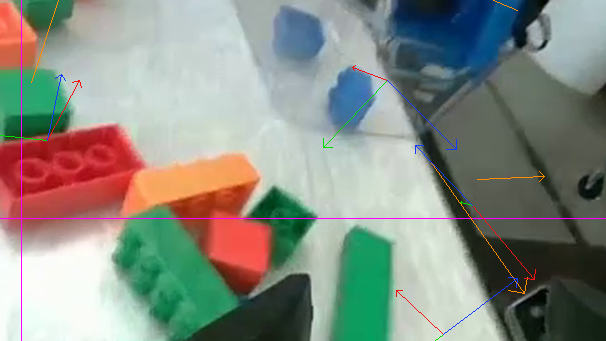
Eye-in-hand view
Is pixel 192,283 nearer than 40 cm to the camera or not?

Yep

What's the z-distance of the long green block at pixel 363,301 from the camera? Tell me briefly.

Estimated at 30.0 cm.

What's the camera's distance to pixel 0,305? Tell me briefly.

Around 23.7 cm.

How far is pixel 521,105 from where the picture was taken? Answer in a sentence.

I'd say 236.7 cm.

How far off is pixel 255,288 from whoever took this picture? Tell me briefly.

Roughly 29.2 cm from the viewpoint.

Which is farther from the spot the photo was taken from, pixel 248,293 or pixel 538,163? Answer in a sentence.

That would be pixel 538,163.

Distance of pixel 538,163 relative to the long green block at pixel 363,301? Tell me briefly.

Roughly 204.4 cm.

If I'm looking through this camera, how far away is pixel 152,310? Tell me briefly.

Estimated at 25.5 cm.

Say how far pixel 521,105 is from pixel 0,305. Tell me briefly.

Roughly 243.1 cm in a straight line.

